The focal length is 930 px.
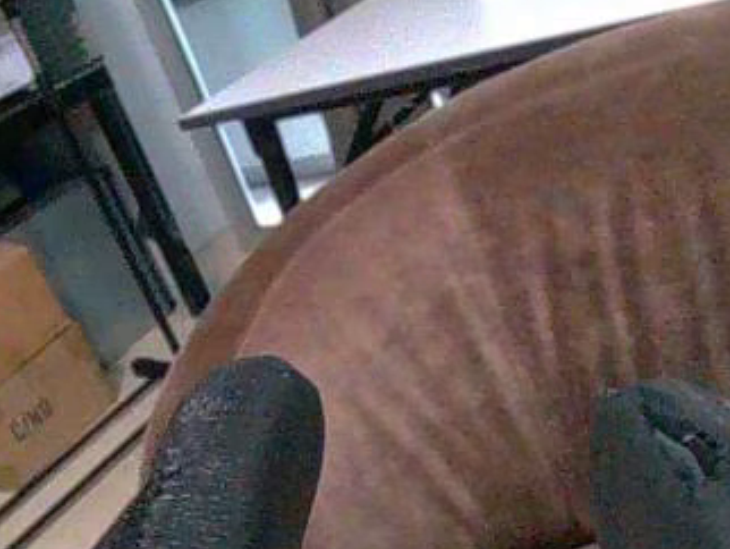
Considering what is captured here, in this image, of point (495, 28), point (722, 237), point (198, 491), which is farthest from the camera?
point (495, 28)

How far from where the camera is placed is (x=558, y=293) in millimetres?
682

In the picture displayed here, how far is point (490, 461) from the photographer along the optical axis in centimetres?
70.5

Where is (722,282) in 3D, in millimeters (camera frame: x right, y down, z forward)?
(247, 6, 635)

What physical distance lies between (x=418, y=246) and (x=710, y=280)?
0.692ft

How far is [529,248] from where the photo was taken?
0.689 metres

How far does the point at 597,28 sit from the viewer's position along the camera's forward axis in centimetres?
78.8

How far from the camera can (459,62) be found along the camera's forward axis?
86.4cm

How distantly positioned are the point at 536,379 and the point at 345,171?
23.1cm

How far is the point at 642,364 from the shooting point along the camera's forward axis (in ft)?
2.186

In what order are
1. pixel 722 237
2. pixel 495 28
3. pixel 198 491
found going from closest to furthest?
pixel 198 491 → pixel 722 237 → pixel 495 28

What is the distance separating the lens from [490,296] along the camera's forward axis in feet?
2.283

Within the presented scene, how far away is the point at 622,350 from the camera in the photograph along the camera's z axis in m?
0.670

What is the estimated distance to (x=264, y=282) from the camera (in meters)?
0.705

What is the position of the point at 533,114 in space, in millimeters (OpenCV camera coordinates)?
(128, -120, 708)

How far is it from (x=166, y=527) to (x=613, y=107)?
65.9cm

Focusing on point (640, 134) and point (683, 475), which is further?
point (640, 134)

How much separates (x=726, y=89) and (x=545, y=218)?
15.1cm

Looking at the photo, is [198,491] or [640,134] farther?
[640,134]

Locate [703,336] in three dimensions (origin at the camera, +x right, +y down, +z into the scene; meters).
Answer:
(0.238, 0.044, 0.644)

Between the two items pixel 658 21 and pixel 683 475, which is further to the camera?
pixel 658 21

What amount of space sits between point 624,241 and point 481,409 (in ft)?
0.535

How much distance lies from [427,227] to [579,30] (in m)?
0.237
